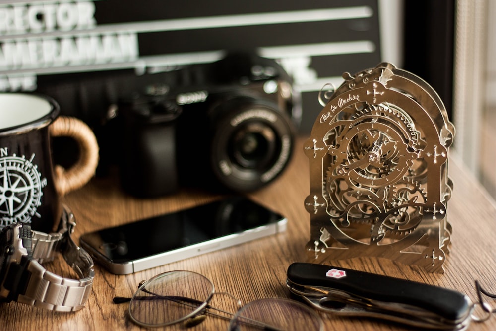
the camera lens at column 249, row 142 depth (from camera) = 59.5 cm.
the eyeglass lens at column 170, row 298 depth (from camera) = 47.1 cm.
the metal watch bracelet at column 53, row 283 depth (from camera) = 44.6 cm.
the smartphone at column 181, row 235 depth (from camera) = 53.0 cm.
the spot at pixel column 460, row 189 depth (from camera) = 58.4 cm.
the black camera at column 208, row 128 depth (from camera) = 58.0 cm.
